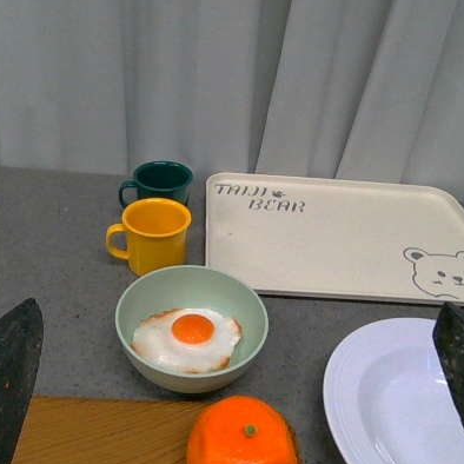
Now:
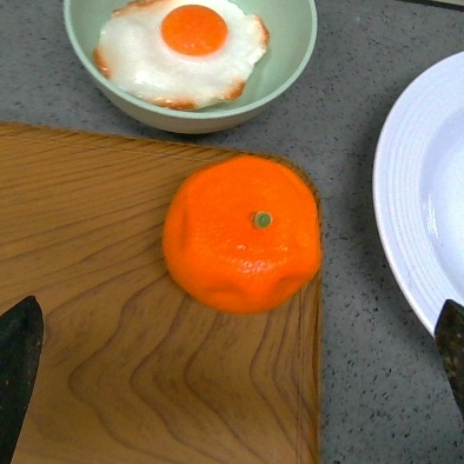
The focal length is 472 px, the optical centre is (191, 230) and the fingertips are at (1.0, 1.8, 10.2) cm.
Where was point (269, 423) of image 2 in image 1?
out of view
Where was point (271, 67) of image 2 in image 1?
[245, 346]
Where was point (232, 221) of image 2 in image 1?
[232, 434]
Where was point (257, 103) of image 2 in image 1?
[237, 365]
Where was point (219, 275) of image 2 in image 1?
out of view
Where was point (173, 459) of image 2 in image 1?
out of view
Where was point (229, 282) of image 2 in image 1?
out of view
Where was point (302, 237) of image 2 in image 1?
[278, 441]
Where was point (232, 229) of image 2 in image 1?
[232, 439]
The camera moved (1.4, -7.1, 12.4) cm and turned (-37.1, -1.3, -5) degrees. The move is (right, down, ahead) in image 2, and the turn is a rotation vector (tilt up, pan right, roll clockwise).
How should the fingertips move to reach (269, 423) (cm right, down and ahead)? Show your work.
Same point in image 1: out of view, so can't triangulate
Depth by eye ≈ 22.6 cm
Right of the camera = (x − centre x) × depth ÷ focal length = (269 − 191) × 22.6 ÷ 472 = 3.7 cm
Down from the camera = (y − centre y) × depth ÷ focal length = (423 − 230) × 22.6 ÷ 472 = 9.2 cm
From the fingertips = (right, down, depth) − fingertips = (3.7, 9.2, 22.6) − (1.0, 1.8, 10.2) = (2.7, 7.4, 12.4) cm
Between the fingers? no
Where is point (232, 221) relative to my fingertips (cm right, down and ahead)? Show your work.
Same point in image 1: (232, 434)
Lens distortion: small
Without the rotation = (232, 434) rotated by (37.1, 1.3, 5) degrees = (237, 118)
Disparity in y = 118 − 221 = -103 px
Pixels from centre = 118 − 230 = -112 px
Depth = (focal length × move down − pixels from centre × move ahead) ÷ disparity = (472 × (-7.1) − (-112) × 12.4) ÷ (-103) = (-3351.2 − (-1388.8)) ÷ (-103) = -1962.4 ÷ (-103) = 19.1 cm
Right of the camera = (x − centre x) × depth ÷ focal length = (232 − 191) × 19.1 ÷ 472 = 1.7 cm
Down from the camera = (y − centre y) × depth ÷ focal length = (221 − 230) × 19.1 ÷ 472 = -0.4 cm
From the fingertips = (right, down, depth) − fingertips = (1.7, -0.4, 19.1) − (1.0, 1.8, 10.2) = (0.7, -2.2, 8.9) cm
Between the fingers? no
